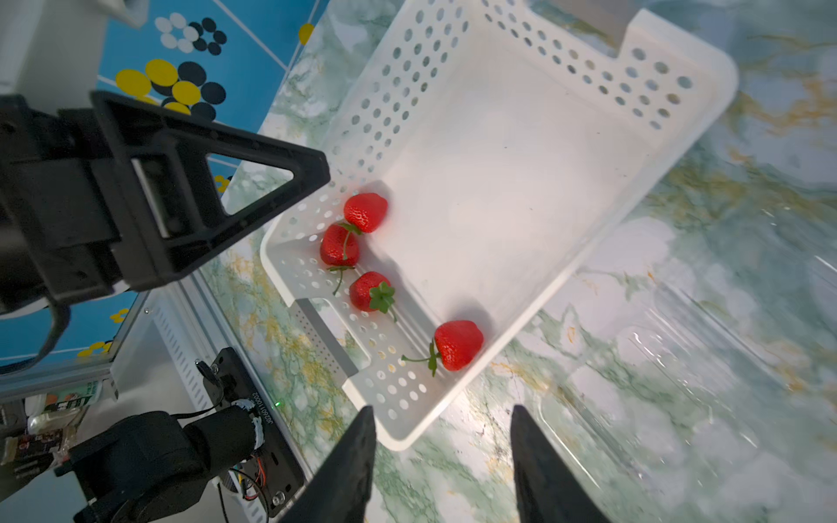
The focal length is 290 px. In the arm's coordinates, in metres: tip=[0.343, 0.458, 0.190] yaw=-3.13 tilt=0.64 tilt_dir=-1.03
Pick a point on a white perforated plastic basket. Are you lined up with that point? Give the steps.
White perforated plastic basket: pixel (512, 137)
Spot straight below the gripper: (490, 354)
Offset right in the image ≈ 0.008 m
Offset up in the image ≈ 0.167 m
Image right, in the arm's axes = (cos(yaw), sin(yaw)) = (cos(-3.13), sin(-3.13)) = (-1.000, -0.012)
Image up, in the arm's axes = (-sin(yaw), cos(yaw)) = (0.012, -1.000)
Move = offset right × image right + offset up × image up = 0.008 × (-1.000, -0.012) + 0.167 × (0.012, -1.000) = (-0.006, -0.167) m
Target = tip + move = (0.343, 0.458) + (-0.006, -0.167) = (0.337, 0.291) m
Length of the move = √((-0.006)² + (-0.167)²) = 0.167 m
Lined up (within 0.02 m)? 0.167 ≥ 0.02, so no
